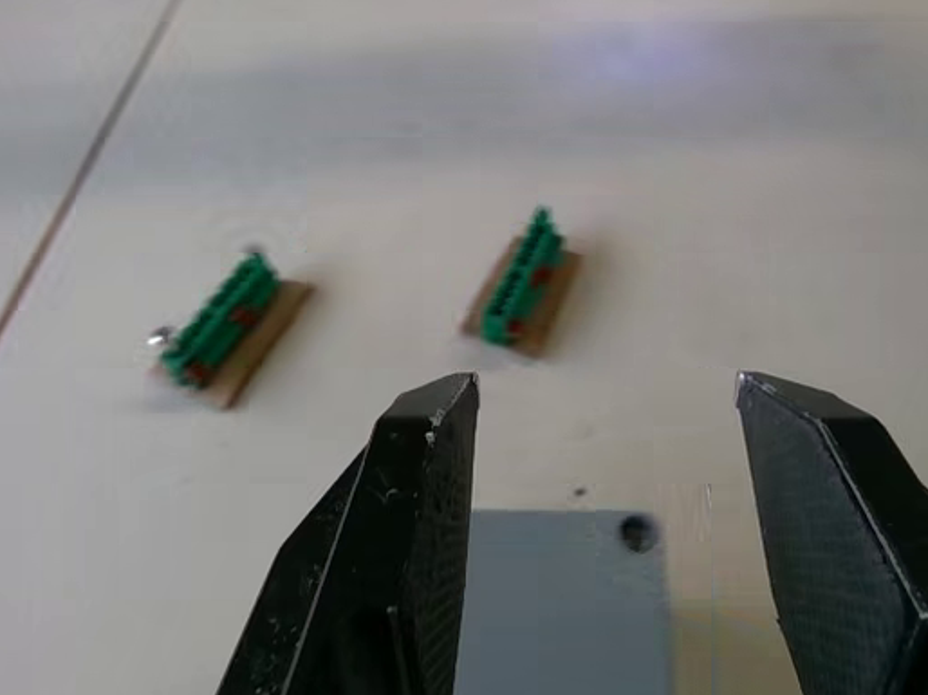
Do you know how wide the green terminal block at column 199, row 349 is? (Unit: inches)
0.6 inches
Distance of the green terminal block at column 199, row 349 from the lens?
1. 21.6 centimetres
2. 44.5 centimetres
1
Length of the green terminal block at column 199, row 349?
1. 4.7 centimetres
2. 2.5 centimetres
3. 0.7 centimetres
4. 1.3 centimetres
1
